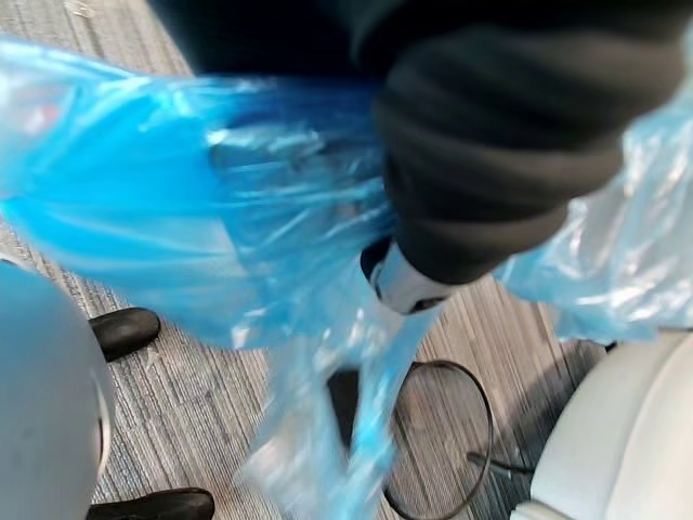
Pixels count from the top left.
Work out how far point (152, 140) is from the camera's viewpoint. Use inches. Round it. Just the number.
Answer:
3
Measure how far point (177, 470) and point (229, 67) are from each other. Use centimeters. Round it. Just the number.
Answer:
64
